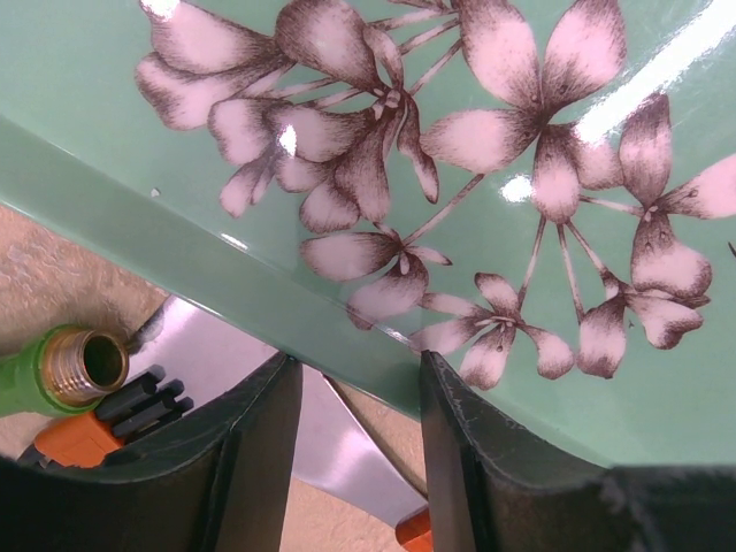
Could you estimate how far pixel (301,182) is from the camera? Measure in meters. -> Somewhere near 0.131 meters.
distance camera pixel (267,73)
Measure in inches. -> That's 4.7 inches.
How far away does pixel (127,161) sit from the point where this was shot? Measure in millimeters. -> It's about 131 millimeters away.
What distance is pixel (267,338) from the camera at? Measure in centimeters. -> It's about 14.3 centimeters away.
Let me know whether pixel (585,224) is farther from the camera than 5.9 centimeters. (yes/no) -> yes
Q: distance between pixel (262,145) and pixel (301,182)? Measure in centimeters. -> It comes to 1.3 centimeters.
